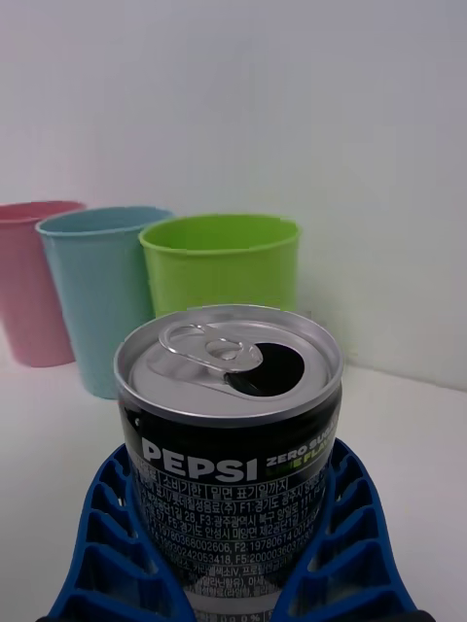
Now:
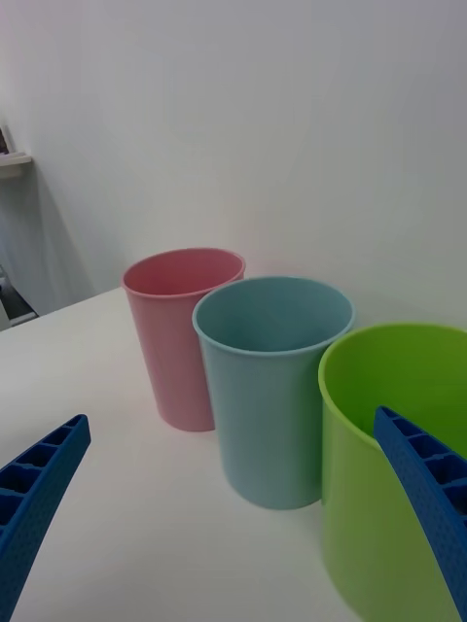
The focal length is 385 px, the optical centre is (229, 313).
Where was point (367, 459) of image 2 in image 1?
[173, 273]
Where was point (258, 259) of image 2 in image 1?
hidden
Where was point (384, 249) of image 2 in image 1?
[201, 189]
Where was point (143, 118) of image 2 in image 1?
out of view
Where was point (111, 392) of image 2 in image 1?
out of view
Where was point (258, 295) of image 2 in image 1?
[99, 226]
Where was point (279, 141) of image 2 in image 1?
[109, 109]
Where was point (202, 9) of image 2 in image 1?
out of view
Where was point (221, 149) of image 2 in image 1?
[59, 122]
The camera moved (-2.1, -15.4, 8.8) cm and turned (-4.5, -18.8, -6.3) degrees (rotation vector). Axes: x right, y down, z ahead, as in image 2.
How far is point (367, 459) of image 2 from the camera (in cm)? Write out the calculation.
Same point in image 1: (173, 273)
Lens distortion: small
Without the rotation = (173, 273) rotated by (4.5, 18.8, 6.3) degrees = (307, 242)
Shift in y = 242 - 459 = -217 px
Pixels from centre = 242 - 313 = -71 px
Depth = (focal length × move down - pixels from centre × move ahead) / shift = (385 × (-15.4) - (-71) × 8.8) / (-217) = (-5929 - (-624.8)) / (-217) = -5304.2 / (-217) = 24.4 cm
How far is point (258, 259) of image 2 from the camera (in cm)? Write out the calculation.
Same point in image 1: hidden, so can't triangulate
Depth ≈ 66.3 cm
